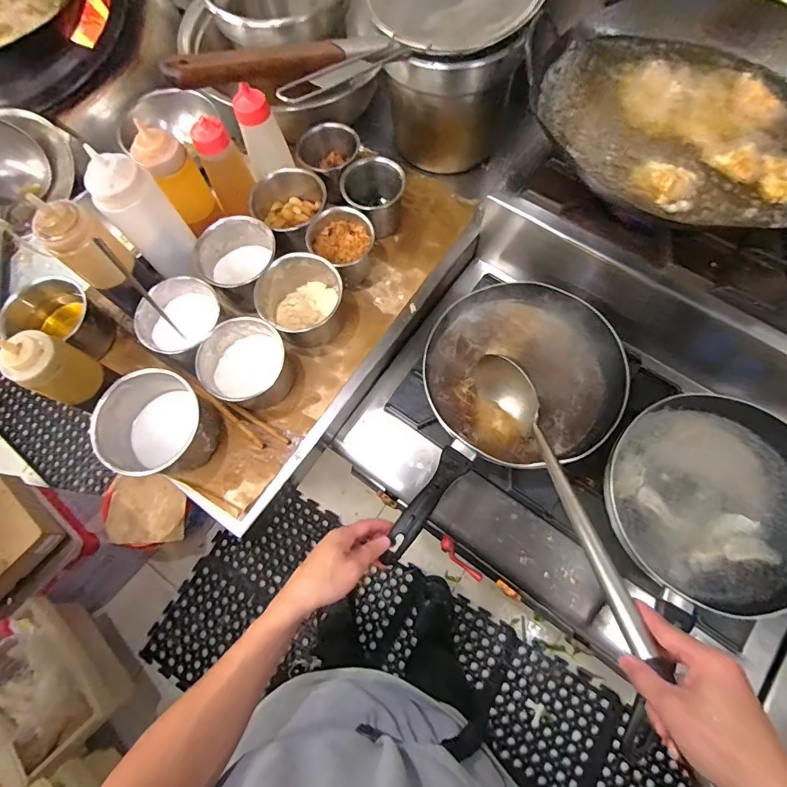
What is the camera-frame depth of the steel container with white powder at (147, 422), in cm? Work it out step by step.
Edges: (89, 425), (222, 425)
True size across the line of sight ~ 18.1 cm
Apparent size = 222 - 89 = 133 px
Focal length ~ 440 px
Depth = focal length * true size / apparent size = 440 * 18.1 / 133 = 59.9 cm
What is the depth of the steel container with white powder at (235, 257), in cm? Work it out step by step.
Edges: (195, 252), (275, 252)
True size across the line of sight ~ 12.4 cm
Apparent size = 275 - 195 = 80 px
Depth = focal length * true size / apparent size = 440 * 12.4 / 80 = 68.2 cm
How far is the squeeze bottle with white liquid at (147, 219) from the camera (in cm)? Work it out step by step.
Edges: (82, 145), (196, 262)
True size across the line of sight ~ 22.4 cm
Apparent size = sqrt((196 - 82)**2 + (262 - 145)**2) = 163 px
Depth = focal length * true size / apparent size = 440 * 22.4 / 163 = 60.5 cm
